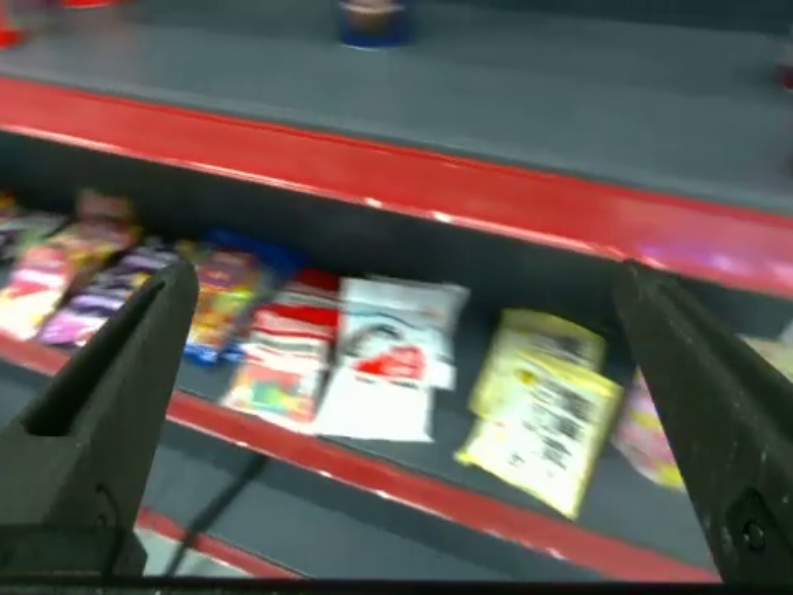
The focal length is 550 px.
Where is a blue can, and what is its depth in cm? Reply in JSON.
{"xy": [380, 27], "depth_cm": 44.4}
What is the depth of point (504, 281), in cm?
78.5
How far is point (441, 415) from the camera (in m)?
0.684
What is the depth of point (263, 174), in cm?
37.7
